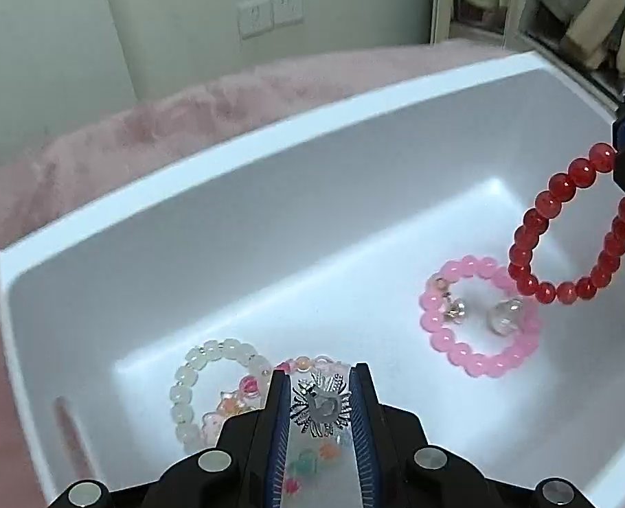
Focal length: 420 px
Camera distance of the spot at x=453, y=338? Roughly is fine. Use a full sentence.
The camera sees the spot at x=453, y=338 at a depth of 22 cm.
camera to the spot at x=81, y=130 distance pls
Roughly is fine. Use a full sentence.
From the look of it, the spot at x=81, y=130 is 30 cm from the camera.
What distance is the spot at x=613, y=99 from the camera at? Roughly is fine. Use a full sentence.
The spot at x=613, y=99 has a depth from the camera of 114 cm.
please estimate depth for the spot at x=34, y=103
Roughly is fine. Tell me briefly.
The depth of the spot at x=34, y=103 is 67 cm.
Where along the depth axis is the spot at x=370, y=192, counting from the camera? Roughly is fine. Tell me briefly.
The scene depth at the spot at x=370, y=192 is 21 cm.
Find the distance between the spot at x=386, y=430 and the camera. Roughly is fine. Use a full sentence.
From the viewpoint of this photo, the spot at x=386, y=430 is 9 cm away.
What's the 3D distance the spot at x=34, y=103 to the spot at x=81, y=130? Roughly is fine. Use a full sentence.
The estimated distance from the spot at x=81, y=130 to the spot at x=34, y=103 is 56 cm.
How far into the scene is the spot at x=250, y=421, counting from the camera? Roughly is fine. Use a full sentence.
Relative to the camera, the spot at x=250, y=421 sits at a depth of 10 cm.
